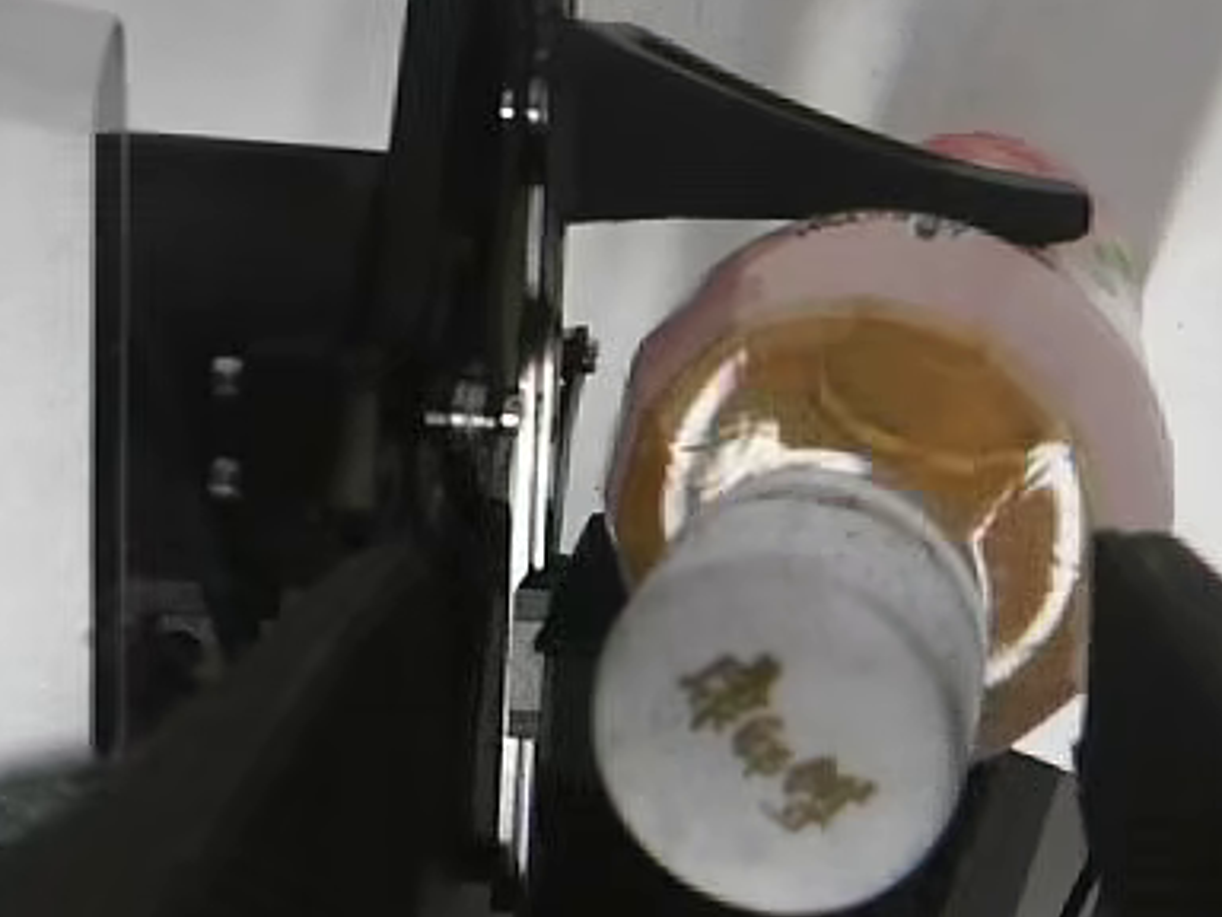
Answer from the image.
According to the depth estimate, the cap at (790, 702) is 4 inches from the camera.
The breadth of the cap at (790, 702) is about 1 inch.
